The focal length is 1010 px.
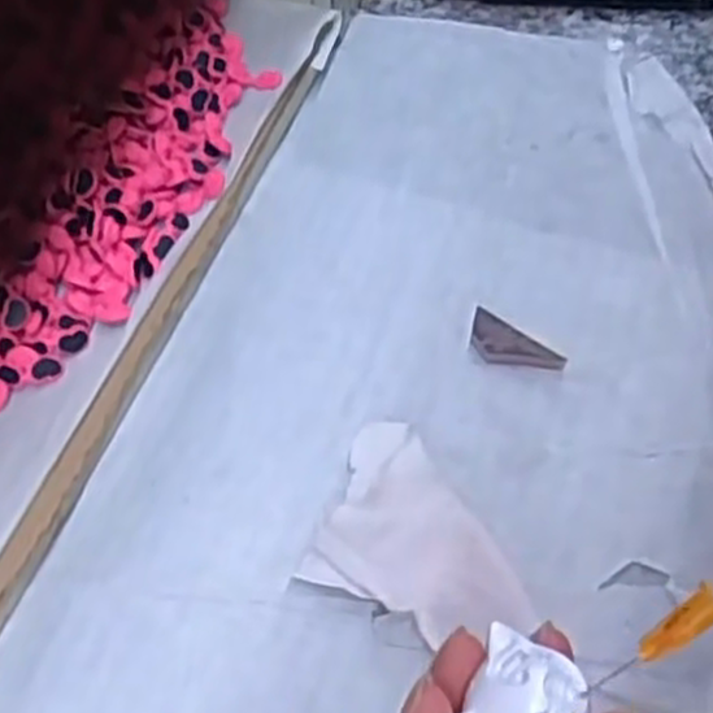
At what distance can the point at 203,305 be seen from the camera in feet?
1.294

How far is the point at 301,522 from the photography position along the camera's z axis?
344 millimetres

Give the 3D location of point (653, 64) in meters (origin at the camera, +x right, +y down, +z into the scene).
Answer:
(0.148, -0.146, 0.493)

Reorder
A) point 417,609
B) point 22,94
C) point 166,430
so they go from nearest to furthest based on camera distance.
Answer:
point 417,609
point 166,430
point 22,94

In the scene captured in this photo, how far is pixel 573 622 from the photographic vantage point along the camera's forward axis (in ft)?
1.060

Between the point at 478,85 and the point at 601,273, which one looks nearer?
the point at 601,273

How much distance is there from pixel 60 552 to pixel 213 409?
0.232 feet

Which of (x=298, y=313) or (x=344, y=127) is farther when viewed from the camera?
(x=344, y=127)

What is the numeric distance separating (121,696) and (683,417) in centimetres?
21.6

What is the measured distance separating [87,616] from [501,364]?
0.555ft

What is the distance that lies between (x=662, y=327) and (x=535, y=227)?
0.070 metres

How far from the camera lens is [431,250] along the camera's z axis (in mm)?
416

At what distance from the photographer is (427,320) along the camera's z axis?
391 mm

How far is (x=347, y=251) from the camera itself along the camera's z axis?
1.354ft

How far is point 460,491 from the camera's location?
1.146 ft

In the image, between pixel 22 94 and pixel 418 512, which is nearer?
pixel 418 512

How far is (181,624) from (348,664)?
55 mm

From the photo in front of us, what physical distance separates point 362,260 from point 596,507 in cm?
13.6

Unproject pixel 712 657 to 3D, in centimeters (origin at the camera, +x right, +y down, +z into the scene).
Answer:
(11.2, 9.5, 31.8)

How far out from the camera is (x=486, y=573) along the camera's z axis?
0.325 m

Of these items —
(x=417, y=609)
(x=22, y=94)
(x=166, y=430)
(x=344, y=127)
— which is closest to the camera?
(x=417, y=609)

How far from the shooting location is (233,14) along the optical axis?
1.530 ft

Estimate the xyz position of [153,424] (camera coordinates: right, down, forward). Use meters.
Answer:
(-0.073, 0.024, 0.368)
